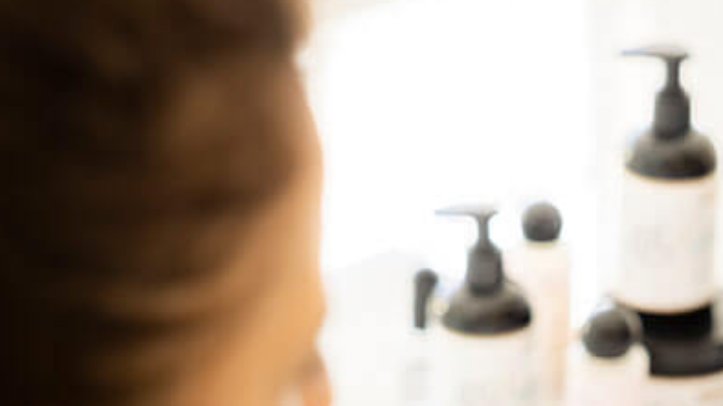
Find the distance between the black pump dispenser bottle at (667, 204) and the camera.
[1] 0.75 m
[2] 1.48 m
[3] 2.90 m
=> 2
Judging by depth only, is point (17, 348) nearer to the viewer than the bottle pump nozzle at (668, 94)?
[1] No
[2] Yes
=> 2
Identify the one closer to the camera: point (670, 135) or point (4, 26).
[1] point (4, 26)
[2] point (670, 135)
=> 1
What's the camera depth reading for point (665, 215)?
[1] 3.02 m
[2] 1.48 m
=> 2
Can you measure the black pump dispenser bottle at (667, 204) to the bottle pump nozzle at (668, 94)?
[1] 0.11 m
[2] 0.07 m
=> 2
I'd like to know the distance between point (670, 135) and point (4, 26).
[1] 0.35 m
[2] 0.69 m
=> 2
